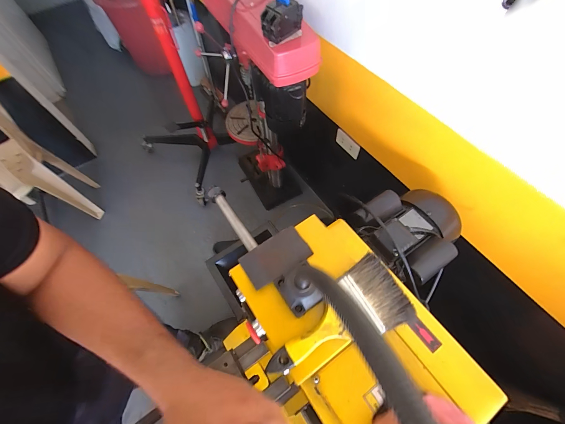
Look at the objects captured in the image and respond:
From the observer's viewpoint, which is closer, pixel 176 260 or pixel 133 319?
pixel 133 319

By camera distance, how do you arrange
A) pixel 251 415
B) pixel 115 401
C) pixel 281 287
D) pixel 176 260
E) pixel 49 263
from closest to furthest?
pixel 251 415
pixel 49 263
pixel 281 287
pixel 115 401
pixel 176 260

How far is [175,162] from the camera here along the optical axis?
1731 mm

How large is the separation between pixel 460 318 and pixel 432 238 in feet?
1.644

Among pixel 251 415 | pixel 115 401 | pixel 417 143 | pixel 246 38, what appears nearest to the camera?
pixel 251 415

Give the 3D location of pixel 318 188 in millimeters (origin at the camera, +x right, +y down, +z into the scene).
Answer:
(211, -139, 1503)

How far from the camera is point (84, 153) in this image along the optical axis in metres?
1.647

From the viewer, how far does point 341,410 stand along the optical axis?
41.0 centimetres

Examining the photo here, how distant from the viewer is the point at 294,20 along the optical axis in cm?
61.7

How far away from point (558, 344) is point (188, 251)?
1506mm

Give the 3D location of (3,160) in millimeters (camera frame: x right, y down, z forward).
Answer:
(-1262, -232, 1156)

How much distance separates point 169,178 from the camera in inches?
69.72

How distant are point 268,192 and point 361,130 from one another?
66.3 centimetres

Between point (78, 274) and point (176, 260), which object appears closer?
point (78, 274)

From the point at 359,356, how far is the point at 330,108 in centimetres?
85.2

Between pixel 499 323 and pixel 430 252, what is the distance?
513mm

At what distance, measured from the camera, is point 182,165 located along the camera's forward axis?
5.688ft

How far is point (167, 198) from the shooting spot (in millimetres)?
1701

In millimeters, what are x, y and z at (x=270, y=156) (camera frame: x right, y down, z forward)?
(-58, -258, 1196)

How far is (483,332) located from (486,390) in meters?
0.551

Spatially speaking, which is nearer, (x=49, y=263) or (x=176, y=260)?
(x=49, y=263)

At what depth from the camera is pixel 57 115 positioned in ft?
4.999

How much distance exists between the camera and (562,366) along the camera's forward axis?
2.348 feet
